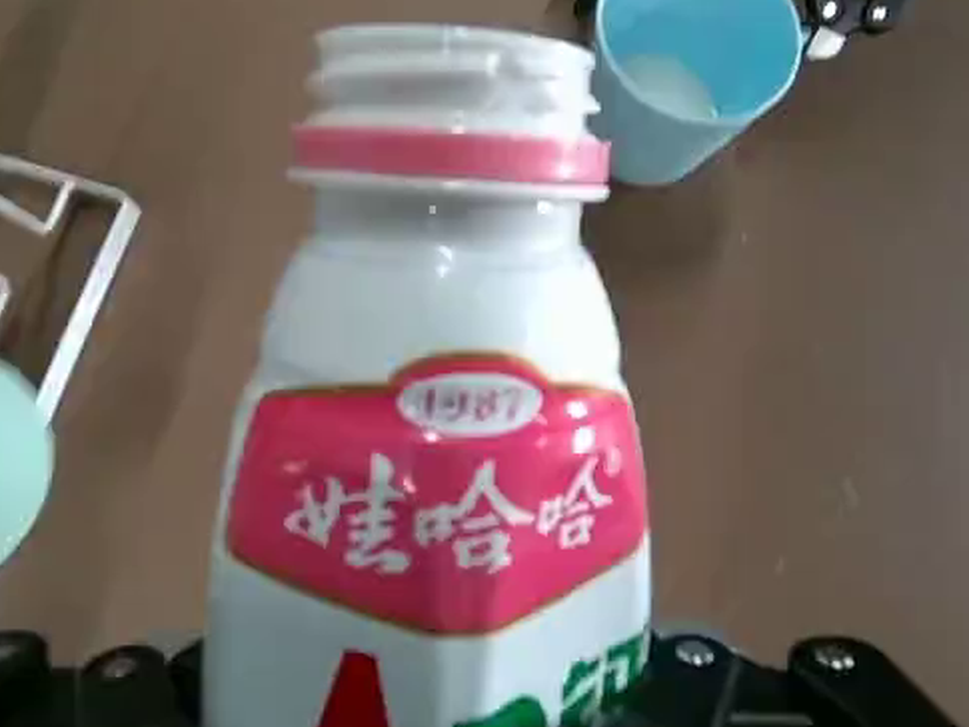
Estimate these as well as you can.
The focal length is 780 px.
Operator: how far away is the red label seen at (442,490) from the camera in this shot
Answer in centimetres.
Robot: 7.7cm.
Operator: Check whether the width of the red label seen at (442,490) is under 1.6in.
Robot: Yes.
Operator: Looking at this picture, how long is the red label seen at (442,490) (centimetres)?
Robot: 4.7cm.
